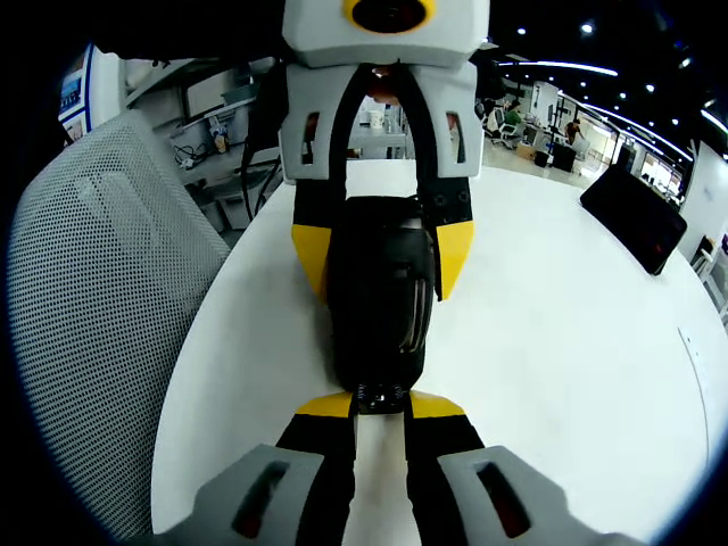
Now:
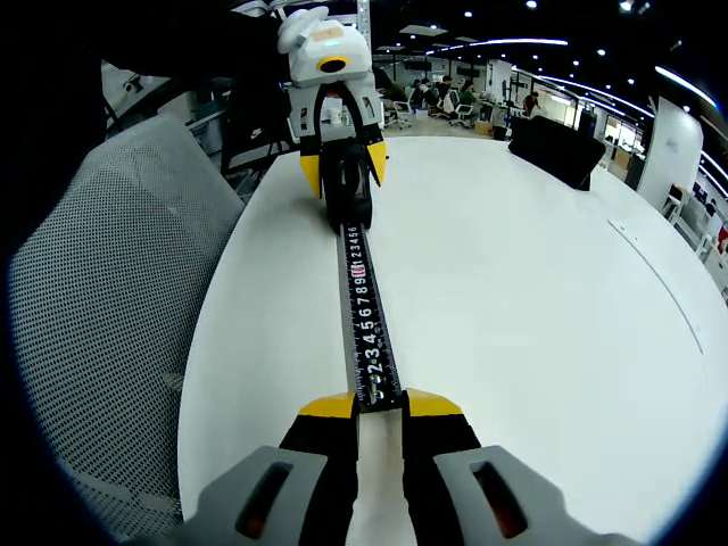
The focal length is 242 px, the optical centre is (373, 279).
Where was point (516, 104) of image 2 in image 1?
[560, 130]
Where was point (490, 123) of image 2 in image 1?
[533, 147]
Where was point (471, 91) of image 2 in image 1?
[517, 112]
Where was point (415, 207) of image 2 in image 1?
[481, 322]
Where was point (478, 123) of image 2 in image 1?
[520, 145]
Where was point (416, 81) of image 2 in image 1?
hidden
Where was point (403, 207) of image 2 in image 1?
[462, 321]
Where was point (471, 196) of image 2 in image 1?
[555, 297]
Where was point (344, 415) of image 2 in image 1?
on the gripper
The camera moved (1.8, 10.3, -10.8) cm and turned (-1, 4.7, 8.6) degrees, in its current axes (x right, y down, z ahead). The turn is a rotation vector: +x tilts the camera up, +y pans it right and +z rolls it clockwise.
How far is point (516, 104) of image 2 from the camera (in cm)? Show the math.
Same point in image 1: (560, 130)
Lens distortion: too large to triangulate
Estimated depth ≈ 332.3 cm
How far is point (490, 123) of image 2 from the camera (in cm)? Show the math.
Same point in image 1: (533, 147)
Lens distortion: too large to triangulate
Estimated depth ≈ 342.9 cm
